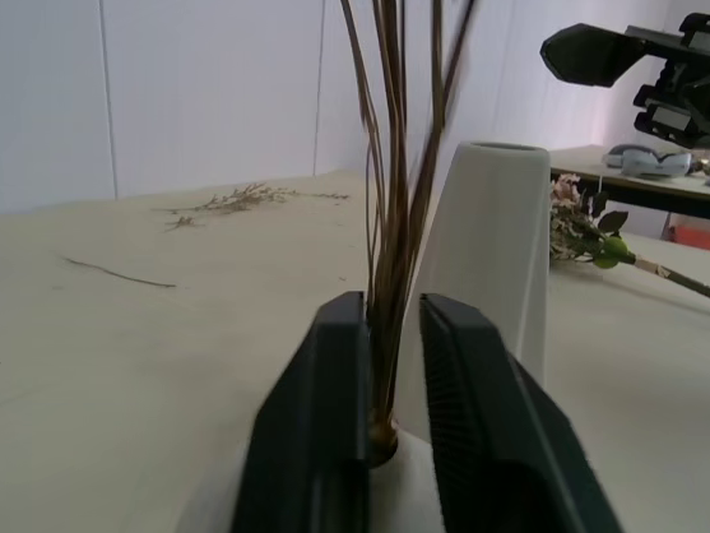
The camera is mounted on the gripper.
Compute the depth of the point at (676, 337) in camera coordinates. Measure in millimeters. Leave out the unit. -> 427
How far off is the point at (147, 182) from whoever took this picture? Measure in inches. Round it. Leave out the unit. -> 30
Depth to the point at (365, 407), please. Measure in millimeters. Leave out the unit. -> 65
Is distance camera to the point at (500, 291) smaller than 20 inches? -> Yes.
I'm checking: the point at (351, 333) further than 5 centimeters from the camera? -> Yes.
